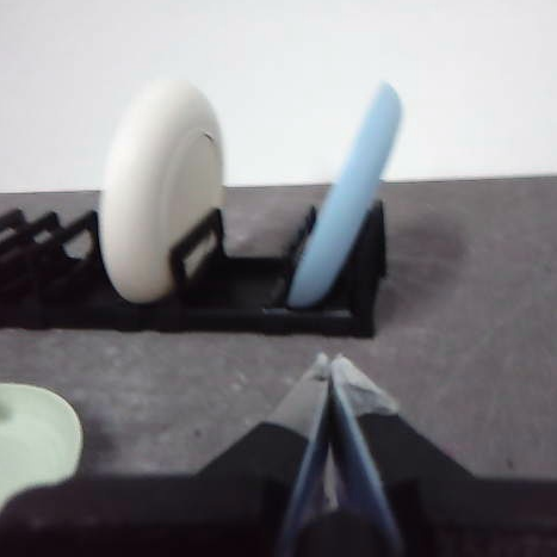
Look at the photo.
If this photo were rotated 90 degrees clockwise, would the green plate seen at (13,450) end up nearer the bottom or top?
top
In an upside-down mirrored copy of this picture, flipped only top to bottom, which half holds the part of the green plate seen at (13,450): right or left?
left
